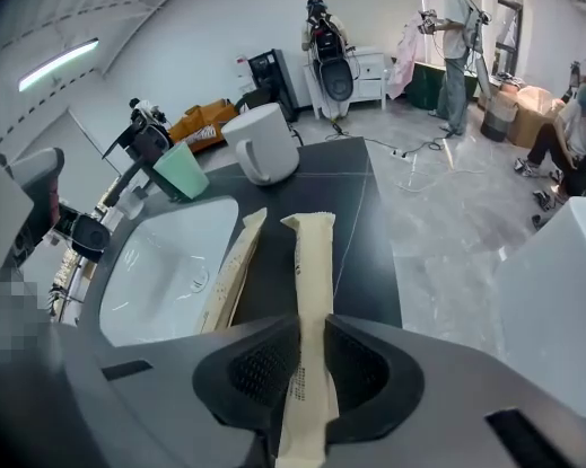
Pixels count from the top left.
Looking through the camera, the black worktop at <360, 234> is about 6.0 in away.
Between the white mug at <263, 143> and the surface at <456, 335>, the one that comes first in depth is the white mug at <263, 143>.
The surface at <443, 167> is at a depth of 38.8 in.
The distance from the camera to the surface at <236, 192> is 10.6 in.
